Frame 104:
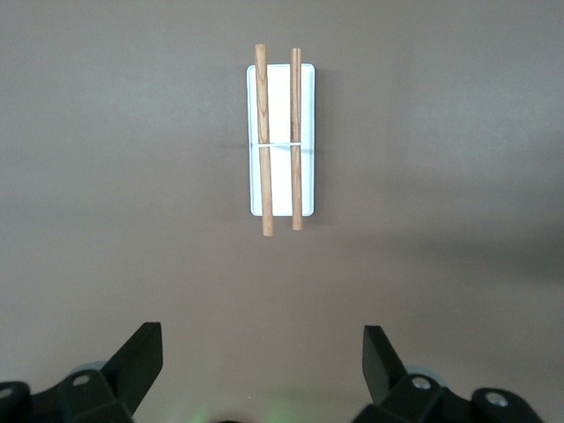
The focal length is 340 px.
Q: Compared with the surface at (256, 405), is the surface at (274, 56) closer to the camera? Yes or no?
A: yes
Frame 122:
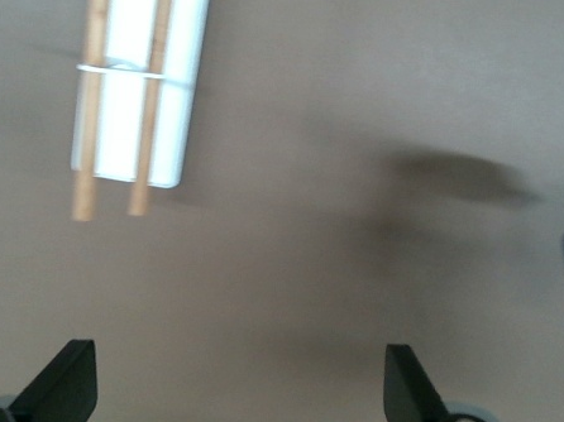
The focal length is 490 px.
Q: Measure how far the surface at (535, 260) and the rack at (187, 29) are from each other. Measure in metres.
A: 0.486 meters
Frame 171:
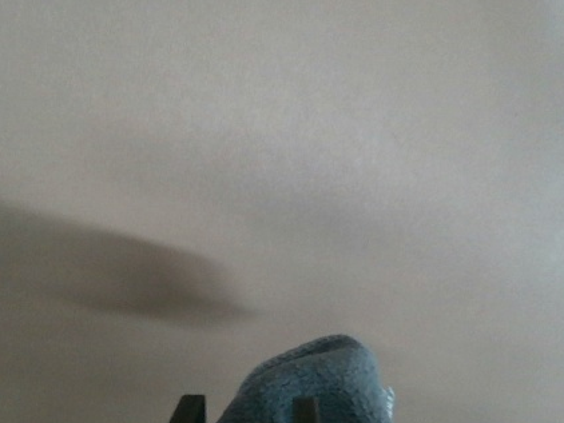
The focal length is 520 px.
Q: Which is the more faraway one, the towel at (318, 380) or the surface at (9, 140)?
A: the surface at (9, 140)
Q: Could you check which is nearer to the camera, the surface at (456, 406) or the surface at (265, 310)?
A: the surface at (265, 310)
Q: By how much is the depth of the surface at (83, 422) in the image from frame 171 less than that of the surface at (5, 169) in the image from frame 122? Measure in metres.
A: 0.170 meters
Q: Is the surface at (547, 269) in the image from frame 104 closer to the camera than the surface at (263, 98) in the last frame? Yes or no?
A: no
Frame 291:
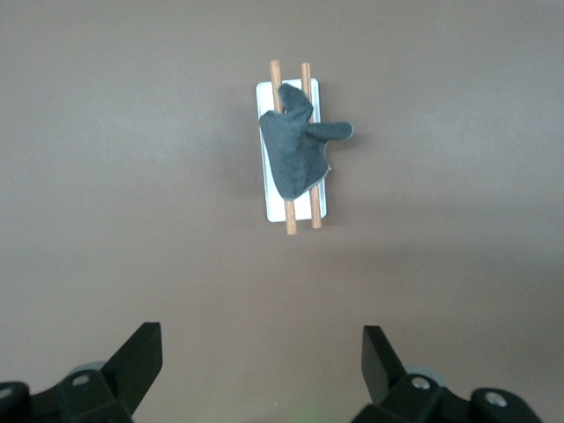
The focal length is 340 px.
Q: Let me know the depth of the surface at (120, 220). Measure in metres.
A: 0.624 meters
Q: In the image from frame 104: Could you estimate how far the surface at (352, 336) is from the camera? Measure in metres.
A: 0.633 meters
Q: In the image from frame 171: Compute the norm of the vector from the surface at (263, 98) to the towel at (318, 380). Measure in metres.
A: 0.191 meters
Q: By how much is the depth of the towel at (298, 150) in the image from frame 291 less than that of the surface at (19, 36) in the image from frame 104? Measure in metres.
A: 0.114 meters
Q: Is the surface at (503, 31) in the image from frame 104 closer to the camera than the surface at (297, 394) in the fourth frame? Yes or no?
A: yes
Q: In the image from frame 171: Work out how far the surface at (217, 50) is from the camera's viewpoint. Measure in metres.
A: 0.299 meters
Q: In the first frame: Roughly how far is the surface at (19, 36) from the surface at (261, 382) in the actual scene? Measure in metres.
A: 0.731 meters
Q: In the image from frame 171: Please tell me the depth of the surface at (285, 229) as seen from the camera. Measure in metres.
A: 0.345 meters
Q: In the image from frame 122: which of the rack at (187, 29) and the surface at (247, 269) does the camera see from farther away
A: the surface at (247, 269)
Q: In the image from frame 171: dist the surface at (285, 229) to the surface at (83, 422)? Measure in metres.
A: 0.182 meters
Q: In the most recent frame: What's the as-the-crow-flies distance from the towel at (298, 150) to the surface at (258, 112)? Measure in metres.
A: 0.195 meters
